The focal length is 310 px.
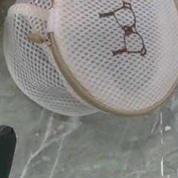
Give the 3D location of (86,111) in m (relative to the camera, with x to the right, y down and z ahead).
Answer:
(-0.002, 0.025, 0.345)

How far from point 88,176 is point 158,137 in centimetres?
10.2

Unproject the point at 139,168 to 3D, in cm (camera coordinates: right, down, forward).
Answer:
(6.2, 9.8, 38.2)

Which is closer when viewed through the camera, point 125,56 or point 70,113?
point 125,56

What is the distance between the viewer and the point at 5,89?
1.205ft

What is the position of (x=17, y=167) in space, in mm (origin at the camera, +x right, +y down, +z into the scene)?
(-80, 88, 354)

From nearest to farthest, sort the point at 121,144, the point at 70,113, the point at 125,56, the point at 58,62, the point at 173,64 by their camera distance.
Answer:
the point at 58,62
the point at 125,56
the point at 173,64
the point at 70,113
the point at 121,144

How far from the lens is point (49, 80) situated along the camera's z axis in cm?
31.3

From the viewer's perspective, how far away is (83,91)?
0.920 feet

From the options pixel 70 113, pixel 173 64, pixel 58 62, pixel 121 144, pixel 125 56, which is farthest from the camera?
pixel 121 144

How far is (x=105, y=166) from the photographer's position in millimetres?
374

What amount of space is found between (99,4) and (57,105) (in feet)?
0.374

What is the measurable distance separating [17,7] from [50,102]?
0.102 m

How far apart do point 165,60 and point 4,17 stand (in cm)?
19.7

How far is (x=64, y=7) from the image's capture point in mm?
280

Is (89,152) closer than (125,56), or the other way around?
(125,56)

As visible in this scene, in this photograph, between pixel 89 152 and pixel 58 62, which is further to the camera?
pixel 89 152

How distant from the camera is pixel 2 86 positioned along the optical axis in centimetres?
36.7

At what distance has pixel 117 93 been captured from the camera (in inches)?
11.47

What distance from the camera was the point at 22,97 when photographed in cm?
36.9

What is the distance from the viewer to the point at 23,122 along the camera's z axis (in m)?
0.365
